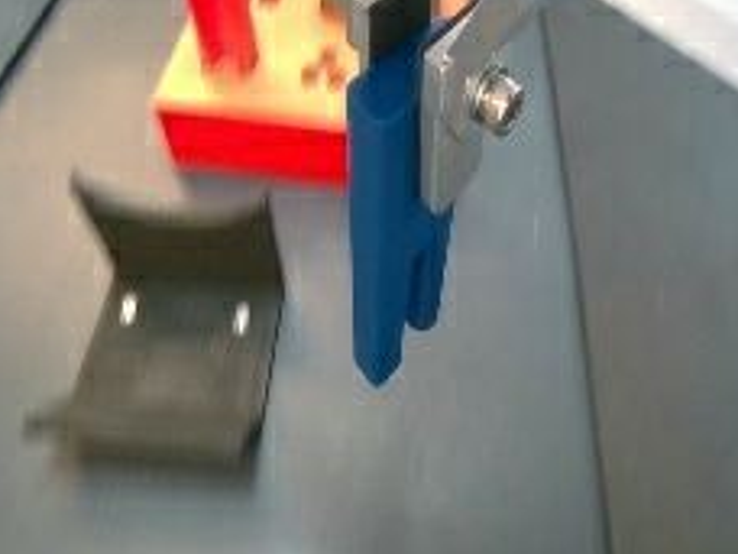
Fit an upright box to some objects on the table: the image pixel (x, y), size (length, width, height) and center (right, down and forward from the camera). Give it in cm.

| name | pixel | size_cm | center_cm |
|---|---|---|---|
| black metal bracket | [179, 354] | [11.9, 10.5, 6.1] | [-12.1, 2.3, 31.1] |

